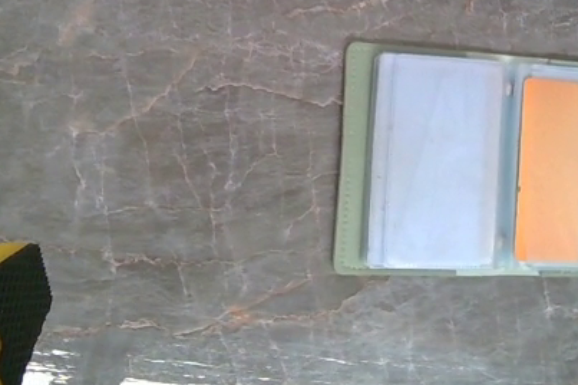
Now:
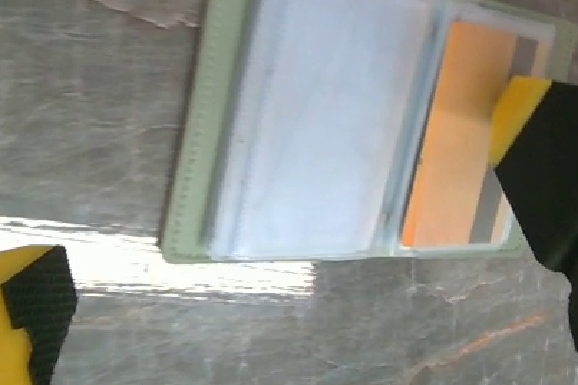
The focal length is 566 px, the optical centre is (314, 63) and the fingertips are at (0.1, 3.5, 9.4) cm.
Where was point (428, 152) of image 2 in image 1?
[525, 182]
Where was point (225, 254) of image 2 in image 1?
[379, 263]
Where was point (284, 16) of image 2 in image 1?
[396, 88]
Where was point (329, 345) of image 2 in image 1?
[482, 357]
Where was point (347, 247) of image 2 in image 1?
[473, 261]
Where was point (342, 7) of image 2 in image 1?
[436, 78]
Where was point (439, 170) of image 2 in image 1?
[538, 196]
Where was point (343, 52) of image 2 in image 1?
[442, 109]
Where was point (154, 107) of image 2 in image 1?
[322, 159]
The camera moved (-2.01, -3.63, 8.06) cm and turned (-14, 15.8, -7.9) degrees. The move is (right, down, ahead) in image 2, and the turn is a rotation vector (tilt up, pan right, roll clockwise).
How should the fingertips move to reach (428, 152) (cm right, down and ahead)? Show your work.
In image 1: (525, 182)
Lens distortion: small
With the camera's turn undone = (525, 182) rotated by (14, -15.8, 7.9) degrees = (349, 54)
Shift in y = 54 - 152 = -98 px
Pixels from centre = 54 - 63 = -9 px
Depth = (focal length × move down - pixels from centre × move ahead) / shift = (566 × (-3.63) - (-9) × 8.06) / (-98) = (-2054.58 - (-72.54)) / (-98) = -1982.04 / (-98) = 20.2 cm
Right of the camera = (x - centre x) × depth / focal length = (428 - 314) × 20.2 / 566 = 4.1 cm
Down from the camera = (y - centre y) × depth / focal length = (152 - 63) × 20.2 / 566 = 3.2 cm
From the fingertips = (right, down, depth) - fingertips = (4.1, 3.2, 20.2) - (0.1, 3.5, 9.4) = (4.0, -0.3, 10.8) cm
Between the fingers? no
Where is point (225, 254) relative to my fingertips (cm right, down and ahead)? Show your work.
In image 1: (379, 263)
Lens distortion: small
With the camera's turn undone = (379, 263) rotated by (14, -15.8, 7.9) degrees = (204, 114)
Shift in y = 114 - 254 = -140 px
Pixels from centre = 114 - 63 = 51 px
Depth = (focal length × move down - pixels from centre × move ahead) / shift = (566 × (-3.63) - 51 × 8.06) / (-140) = (-2054.58 - 411.06) / (-140) = -2465.64 / (-140) = 17.6 cm
Right of the camera = (x - centre x) × depth / focal length = (225 - 314) × 17.6 / 566 = -2.8 cm
Down from the camera = (y - centre y) × depth / focal length = (254 - 63) × 17.6 / 566 = 5.9 cm
From the fingertips = (right, down, depth) - fingertips = (-2.8, 5.9, 17.6) - (0.1, 3.5, 9.4) = (-2.9, 2.4, 8.2) cm
Between the fingers? no
